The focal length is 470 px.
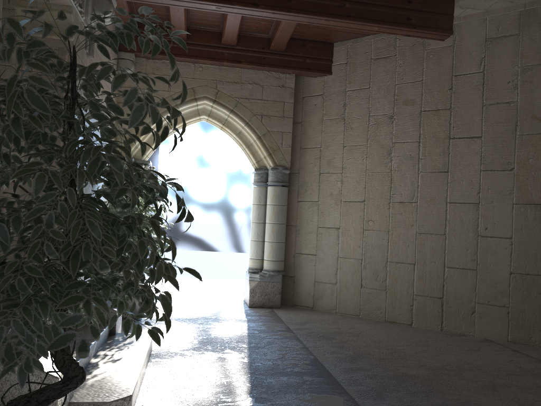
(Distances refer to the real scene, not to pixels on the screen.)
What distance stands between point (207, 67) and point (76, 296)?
5.01 metres

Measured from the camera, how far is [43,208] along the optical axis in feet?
3.73

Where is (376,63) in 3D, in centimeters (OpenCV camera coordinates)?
(124, -190, 549)

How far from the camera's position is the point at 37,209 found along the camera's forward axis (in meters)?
1.14

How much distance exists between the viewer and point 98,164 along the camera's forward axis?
3.80 feet

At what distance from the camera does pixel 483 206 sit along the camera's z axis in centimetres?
477

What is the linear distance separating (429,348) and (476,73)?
2844 mm

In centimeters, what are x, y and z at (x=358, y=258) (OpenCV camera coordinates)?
(104, 40, 552)

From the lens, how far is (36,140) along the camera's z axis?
52.9 inches

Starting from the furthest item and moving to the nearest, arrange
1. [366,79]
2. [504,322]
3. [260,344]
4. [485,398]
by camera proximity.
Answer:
[366,79] > [504,322] > [260,344] > [485,398]

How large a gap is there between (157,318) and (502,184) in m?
4.20

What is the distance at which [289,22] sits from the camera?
4.91 m

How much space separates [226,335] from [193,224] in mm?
3553

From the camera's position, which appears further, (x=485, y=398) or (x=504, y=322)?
(x=504, y=322)

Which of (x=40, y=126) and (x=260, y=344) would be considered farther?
(x=260, y=344)

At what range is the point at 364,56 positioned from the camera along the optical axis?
558 centimetres

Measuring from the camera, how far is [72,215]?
1.15 m

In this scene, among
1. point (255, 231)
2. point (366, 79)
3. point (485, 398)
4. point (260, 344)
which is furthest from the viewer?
point (255, 231)

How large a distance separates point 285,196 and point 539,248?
9.25 ft

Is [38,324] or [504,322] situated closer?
[38,324]

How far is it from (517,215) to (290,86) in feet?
9.88

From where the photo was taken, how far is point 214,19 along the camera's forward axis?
17.5 feet

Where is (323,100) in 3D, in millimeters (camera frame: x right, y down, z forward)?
(667, -1559, 5881)
